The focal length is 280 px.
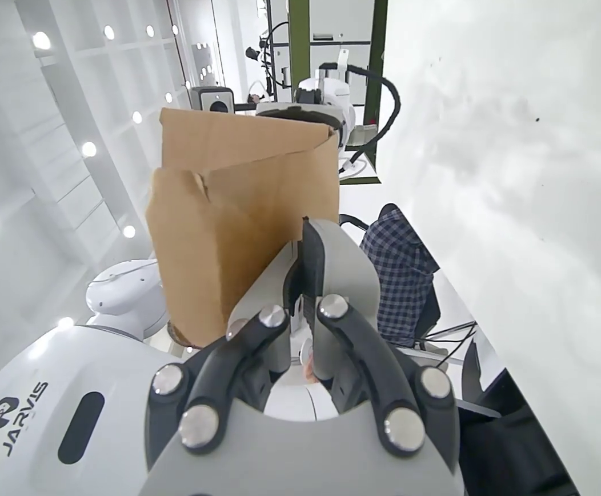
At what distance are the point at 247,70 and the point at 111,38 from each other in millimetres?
2706

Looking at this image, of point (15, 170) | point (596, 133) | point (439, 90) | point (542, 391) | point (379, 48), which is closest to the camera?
point (596, 133)

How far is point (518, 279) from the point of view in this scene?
0.240 m

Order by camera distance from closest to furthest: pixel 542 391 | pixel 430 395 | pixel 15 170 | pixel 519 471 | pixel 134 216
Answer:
pixel 430 395 < pixel 542 391 < pixel 519 471 < pixel 15 170 < pixel 134 216

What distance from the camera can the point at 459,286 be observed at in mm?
346

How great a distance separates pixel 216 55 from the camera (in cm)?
620.0

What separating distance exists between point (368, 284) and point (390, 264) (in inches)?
24.64

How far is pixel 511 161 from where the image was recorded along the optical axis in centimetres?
23.1

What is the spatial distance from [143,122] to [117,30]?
1.587 m

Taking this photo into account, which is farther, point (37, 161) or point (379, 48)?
point (37, 161)

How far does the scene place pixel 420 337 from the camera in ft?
2.733

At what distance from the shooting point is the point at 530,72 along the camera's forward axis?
195mm

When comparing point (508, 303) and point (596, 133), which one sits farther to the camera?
point (508, 303)

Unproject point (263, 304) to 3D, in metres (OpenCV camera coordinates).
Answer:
(-0.013, 0.019, 0.093)

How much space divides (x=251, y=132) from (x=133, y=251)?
19.040 feet

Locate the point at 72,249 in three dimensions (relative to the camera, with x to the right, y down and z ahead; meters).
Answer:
(-3.520, 0.027, 4.159)

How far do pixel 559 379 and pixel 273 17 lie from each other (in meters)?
1.839

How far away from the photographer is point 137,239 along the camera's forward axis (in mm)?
5058

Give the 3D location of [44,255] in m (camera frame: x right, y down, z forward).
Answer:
(-3.634, 0.107, 3.796)

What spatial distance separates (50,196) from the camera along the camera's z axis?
3737 mm

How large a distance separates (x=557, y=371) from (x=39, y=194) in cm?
531.4

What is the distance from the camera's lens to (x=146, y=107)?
17.153ft

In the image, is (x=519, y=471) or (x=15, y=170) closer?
(x=519, y=471)
